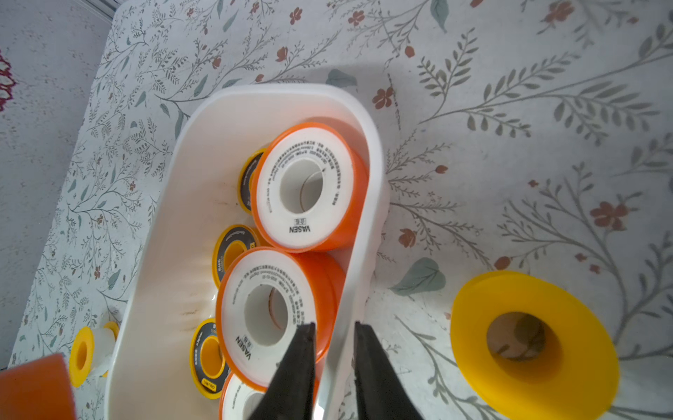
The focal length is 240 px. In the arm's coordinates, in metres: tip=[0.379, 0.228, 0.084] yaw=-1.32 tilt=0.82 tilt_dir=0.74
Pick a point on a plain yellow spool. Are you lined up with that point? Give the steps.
Plain yellow spool: pixel (531, 342)
Going straight down, the gripper lands at: (338, 337)
Offset right in the picture ≈ 0.078 m
Offset up in the picture ≈ -0.007 m
Picture right, in the arm's axes = (cos(yaw), sin(yaw)) = (cos(-1.32), sin(-1.32)) = (0.248, -0.969)
Picture up, in the arm's axes = (-sin(yaw), cos(yaw)) = (0.969, 0.248)
Move = offset right · picture right + offset up · picture up = 0.078 · (0.248, -0.969) + (-0.007) · (0.969, 0.248) = (0.013, -0.077) m
Target = tip + move = (0.379, 0.228) + (0.013, -0.077) = (0.392, 0.151) m
Distance to move = √(0.013² + (-0.077)²) = 0.078 m
Lined up (within 0.02 m)? 0.078 ≥ 0.02, so no
